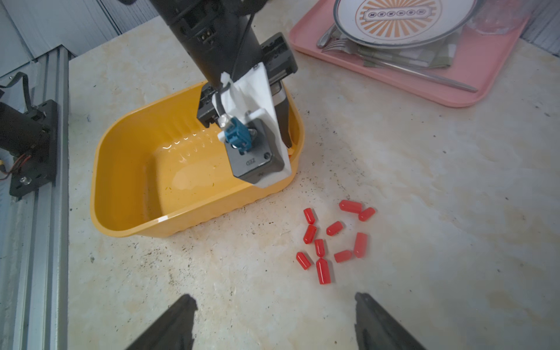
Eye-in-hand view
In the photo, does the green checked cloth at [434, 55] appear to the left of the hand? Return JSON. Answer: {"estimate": false}
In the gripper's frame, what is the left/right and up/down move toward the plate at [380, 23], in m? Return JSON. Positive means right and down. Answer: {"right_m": 0.160, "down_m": -0.161}
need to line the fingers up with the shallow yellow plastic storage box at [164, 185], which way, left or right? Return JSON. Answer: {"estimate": "left"}
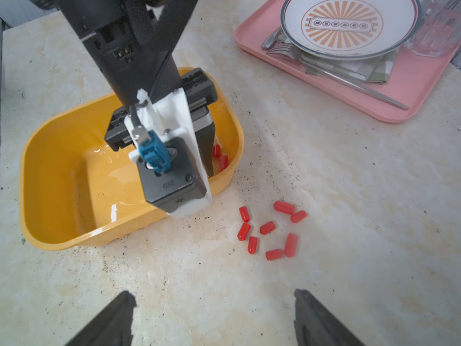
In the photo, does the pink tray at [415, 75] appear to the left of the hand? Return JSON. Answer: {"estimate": false}
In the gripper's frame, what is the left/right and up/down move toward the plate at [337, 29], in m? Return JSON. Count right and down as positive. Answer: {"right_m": 0.194, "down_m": -0.154}
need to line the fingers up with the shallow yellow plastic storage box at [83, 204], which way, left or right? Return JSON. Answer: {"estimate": "left"}
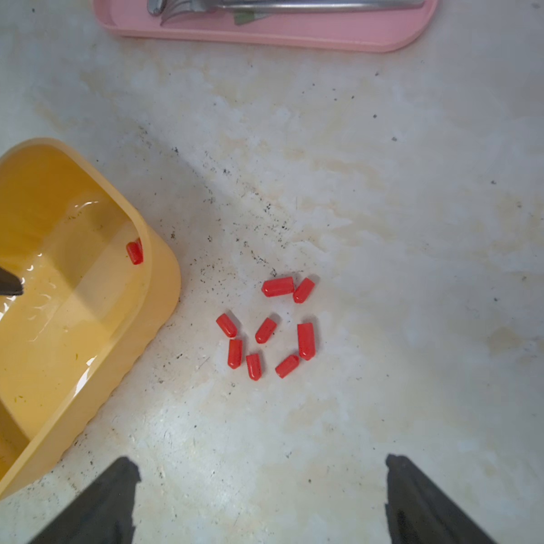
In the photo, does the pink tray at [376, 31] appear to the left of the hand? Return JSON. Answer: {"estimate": false}
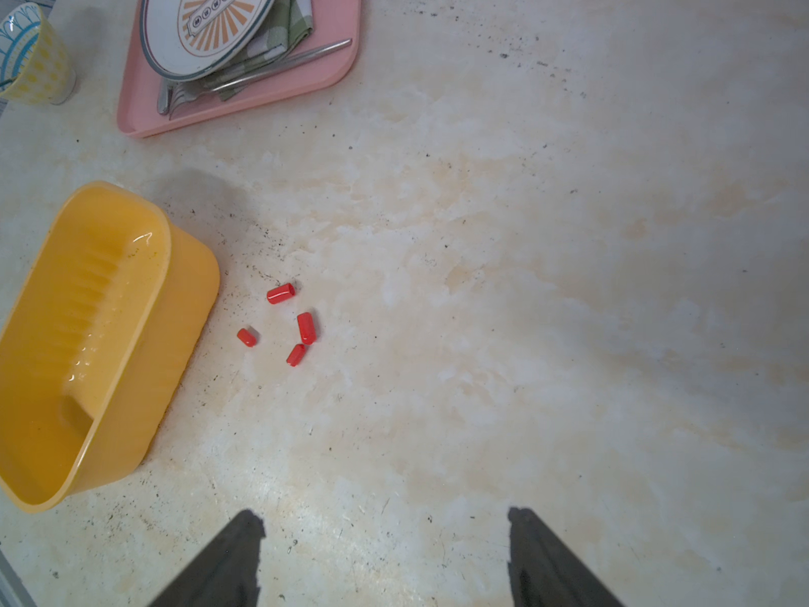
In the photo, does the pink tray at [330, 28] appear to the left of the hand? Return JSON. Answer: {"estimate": true}
